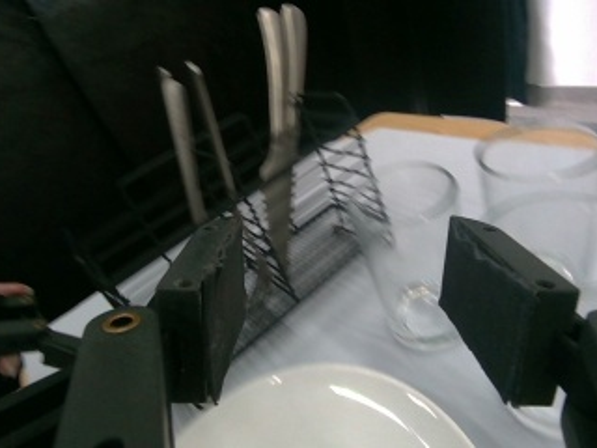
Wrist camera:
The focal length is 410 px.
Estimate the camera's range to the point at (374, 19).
~1407 millimeters
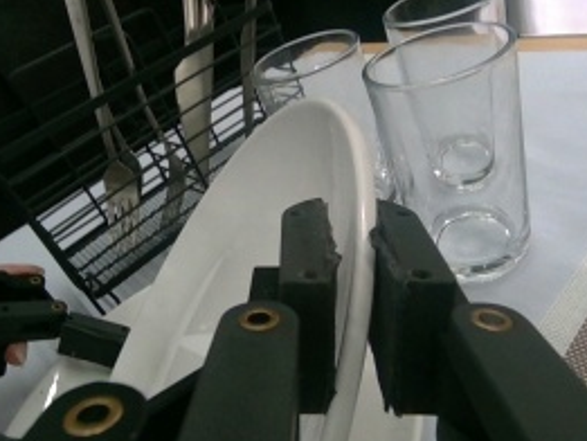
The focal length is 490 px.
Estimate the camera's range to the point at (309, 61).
~294 millimeters
